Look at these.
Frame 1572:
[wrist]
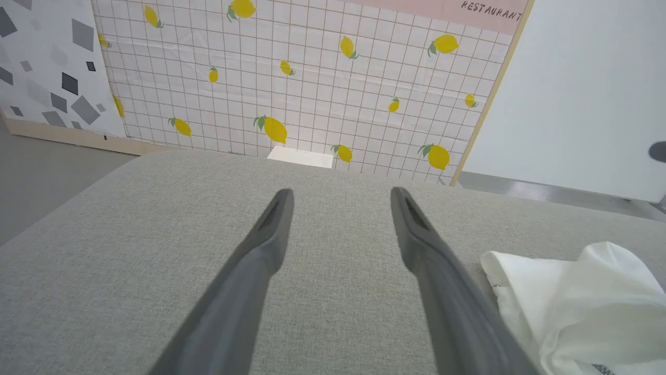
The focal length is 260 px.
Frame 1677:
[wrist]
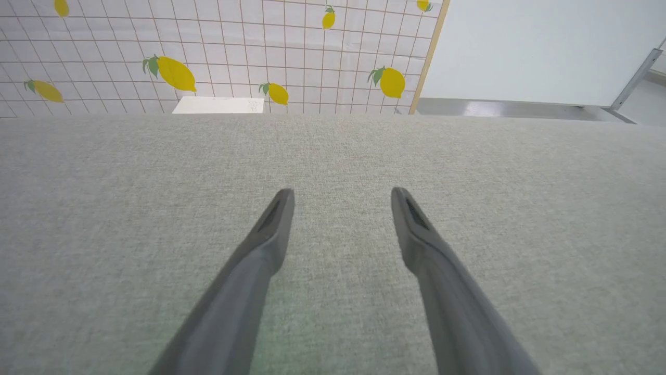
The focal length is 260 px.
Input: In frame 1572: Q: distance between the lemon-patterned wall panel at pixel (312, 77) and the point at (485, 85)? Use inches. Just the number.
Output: 22
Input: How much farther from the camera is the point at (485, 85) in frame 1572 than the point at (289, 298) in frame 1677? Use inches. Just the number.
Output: 27
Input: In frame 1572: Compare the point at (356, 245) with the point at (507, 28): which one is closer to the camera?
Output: point at (356, 245)
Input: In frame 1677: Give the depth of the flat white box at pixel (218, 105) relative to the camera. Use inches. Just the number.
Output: 27
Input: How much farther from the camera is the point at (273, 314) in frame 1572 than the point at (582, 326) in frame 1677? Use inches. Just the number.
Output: 3
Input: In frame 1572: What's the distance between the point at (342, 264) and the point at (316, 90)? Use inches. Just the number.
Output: 28
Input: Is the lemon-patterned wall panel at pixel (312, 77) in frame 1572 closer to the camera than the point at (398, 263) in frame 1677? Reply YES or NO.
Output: NO
